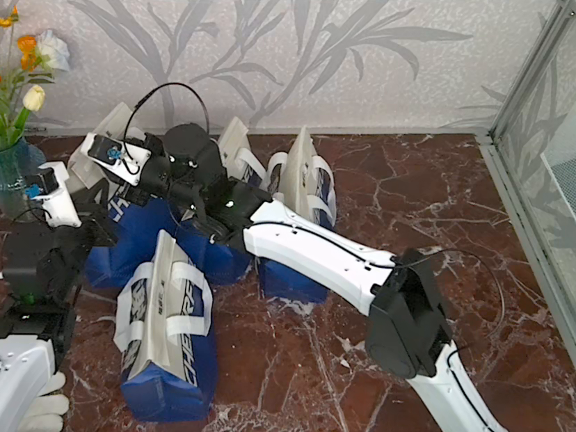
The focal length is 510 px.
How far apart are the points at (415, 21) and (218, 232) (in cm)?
69.3
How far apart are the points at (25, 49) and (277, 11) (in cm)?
50.9
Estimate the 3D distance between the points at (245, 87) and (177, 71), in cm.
16.1
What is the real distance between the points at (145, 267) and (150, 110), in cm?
56.1
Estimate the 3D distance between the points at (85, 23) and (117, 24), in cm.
6.5
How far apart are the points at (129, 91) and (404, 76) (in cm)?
63.0
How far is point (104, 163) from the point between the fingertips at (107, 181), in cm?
13.1
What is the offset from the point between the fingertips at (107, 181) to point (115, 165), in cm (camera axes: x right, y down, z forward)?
4.1, -2.3, -12.6
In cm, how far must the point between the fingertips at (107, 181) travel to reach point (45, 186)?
13.8
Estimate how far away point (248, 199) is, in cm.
66.5
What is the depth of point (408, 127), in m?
1.275
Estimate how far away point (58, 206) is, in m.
0.688
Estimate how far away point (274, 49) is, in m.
1.107
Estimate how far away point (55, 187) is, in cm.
68.2
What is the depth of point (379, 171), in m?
1.169
